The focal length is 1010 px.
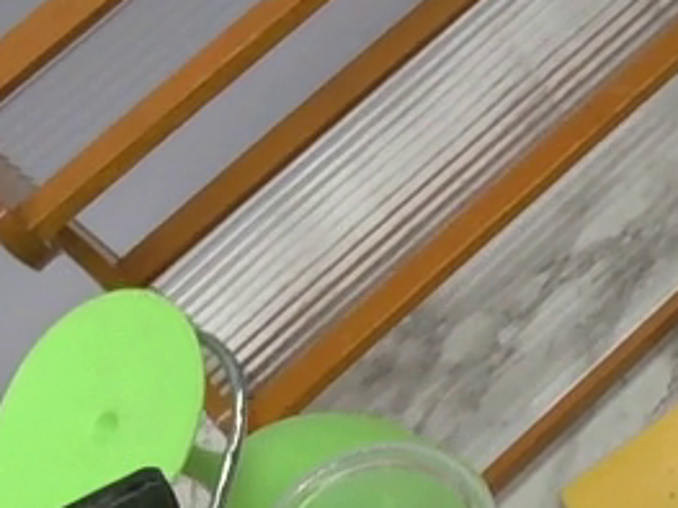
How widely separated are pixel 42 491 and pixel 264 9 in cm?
21.2

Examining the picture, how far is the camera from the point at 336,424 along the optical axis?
0.339 m

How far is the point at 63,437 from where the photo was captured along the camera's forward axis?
0.924 ft

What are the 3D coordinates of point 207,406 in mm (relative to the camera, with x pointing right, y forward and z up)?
(-33, 261, -39)

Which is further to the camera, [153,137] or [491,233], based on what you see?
[491,233]

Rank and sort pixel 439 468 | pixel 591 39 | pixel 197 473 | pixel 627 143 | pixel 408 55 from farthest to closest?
pixel 591 39
pixel 627 143
pixel 408 55
pixel 197 473
pixel 439 468

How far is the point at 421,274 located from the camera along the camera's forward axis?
47.9 cm

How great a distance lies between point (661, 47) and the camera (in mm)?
493

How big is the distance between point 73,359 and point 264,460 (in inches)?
2.51

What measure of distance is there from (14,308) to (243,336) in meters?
0.155

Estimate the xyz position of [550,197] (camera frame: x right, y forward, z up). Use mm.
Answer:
(140, 663, 37)

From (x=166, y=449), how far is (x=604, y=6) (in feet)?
1.889

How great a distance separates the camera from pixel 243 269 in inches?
29.03

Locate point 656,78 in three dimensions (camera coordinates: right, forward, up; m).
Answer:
(0.155, 0.488, 0.086)

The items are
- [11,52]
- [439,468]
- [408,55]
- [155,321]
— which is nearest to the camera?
[439,468]

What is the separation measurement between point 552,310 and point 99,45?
12.10 inches

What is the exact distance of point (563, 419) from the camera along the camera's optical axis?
1.847 ft

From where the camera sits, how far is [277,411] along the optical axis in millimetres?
472

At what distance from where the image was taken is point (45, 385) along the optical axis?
0.294 meters

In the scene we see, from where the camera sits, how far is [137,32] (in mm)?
473

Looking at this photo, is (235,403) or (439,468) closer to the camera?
(439,468)

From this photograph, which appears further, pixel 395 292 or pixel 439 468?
pixel 395 292

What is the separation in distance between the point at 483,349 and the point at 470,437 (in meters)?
0.059
